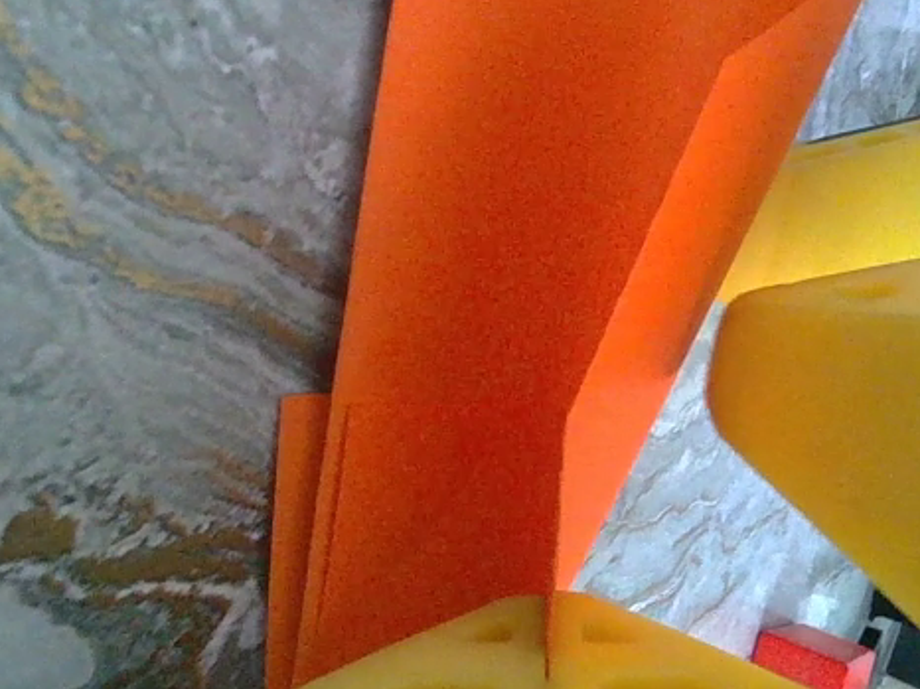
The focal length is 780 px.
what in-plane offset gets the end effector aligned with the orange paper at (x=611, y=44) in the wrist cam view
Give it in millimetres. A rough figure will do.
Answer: right: 7, up: 65
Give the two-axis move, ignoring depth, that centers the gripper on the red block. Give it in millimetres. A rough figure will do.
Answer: right: 90, down: 127
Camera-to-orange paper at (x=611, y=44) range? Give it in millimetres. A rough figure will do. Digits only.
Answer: 79
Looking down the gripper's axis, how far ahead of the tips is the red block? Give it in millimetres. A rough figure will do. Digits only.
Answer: 113
